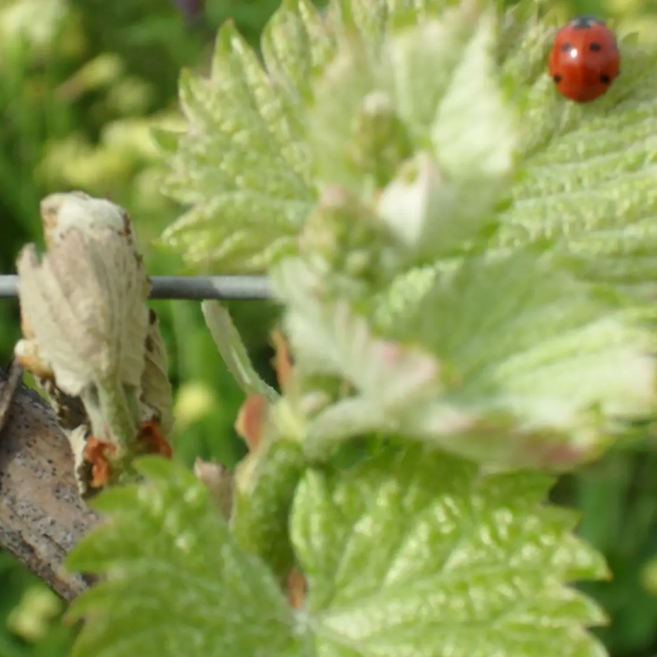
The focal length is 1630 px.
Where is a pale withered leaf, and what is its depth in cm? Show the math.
Position in the image: (87, 294)
Opposite edges: (73, 193), (96, 380)
Size in the image = √((96 - 73)² + (380 - 193)²) = 188 px
Actual size ≈ 1.4 cm
Distance from the camera = focal length · actual size / size in the image = 1630 · 1.4 / 188 = 12.1 cm
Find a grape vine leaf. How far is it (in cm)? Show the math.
Position in the image: (351, 561)
Opposite edges: (70, 566), (603, 561)
Size in the image = √((603 - 70)² + (566 - 561)²) = 533 px
Actual size ≈ 3.8 cm
Distance from the camera = focal length · actual size / size in the image = 1630 · 3.8 / 533 = 11.6 cm
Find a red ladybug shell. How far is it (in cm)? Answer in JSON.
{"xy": [584, 59], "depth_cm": 13.1}
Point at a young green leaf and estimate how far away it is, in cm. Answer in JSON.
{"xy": [484, 359], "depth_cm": 11.3}
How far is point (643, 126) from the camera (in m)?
0.128
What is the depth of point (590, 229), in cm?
12.3
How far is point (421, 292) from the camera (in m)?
0.112
